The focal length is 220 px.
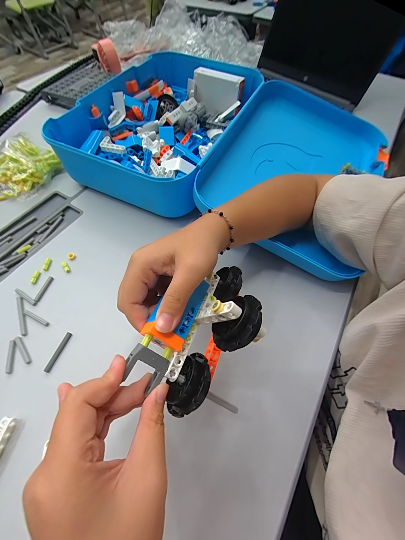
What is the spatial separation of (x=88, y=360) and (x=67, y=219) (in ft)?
0.818

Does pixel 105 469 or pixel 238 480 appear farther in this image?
pixel 238 480

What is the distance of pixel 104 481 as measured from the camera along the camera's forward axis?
0.392 ft

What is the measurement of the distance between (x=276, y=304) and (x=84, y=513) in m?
0.286

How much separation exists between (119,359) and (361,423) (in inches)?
10.52

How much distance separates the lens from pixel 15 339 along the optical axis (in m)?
0.285

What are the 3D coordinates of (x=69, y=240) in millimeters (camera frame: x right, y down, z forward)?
(-218, -48, 368)

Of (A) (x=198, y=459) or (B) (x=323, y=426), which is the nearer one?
(A) (x=198, y=459)

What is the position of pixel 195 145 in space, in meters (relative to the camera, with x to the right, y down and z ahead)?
(-0.014, -0.254, 0.458)

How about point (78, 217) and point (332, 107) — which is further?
point (332, 107)

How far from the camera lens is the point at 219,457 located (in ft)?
0.780

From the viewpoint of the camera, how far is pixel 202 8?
0.977 metres

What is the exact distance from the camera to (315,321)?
1.029 ft

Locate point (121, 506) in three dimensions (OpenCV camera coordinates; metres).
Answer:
(-0.042, 0.123, 0.116)

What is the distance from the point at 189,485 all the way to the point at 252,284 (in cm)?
24.7

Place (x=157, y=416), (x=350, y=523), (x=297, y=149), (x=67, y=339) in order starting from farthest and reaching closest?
(x=297, y=149) → (x=67, y=339) → (x=350, y=523) → (x=157, y=416)

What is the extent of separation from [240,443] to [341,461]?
10.5cm

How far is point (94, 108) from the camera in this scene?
42.4 centimetres

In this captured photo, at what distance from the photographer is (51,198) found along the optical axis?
0.421m

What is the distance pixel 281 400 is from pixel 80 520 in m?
0.222

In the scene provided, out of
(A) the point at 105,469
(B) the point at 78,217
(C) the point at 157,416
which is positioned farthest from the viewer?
(B) the point at 78,217

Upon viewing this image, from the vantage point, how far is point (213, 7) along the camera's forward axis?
3.043ft

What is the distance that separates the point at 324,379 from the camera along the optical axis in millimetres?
271
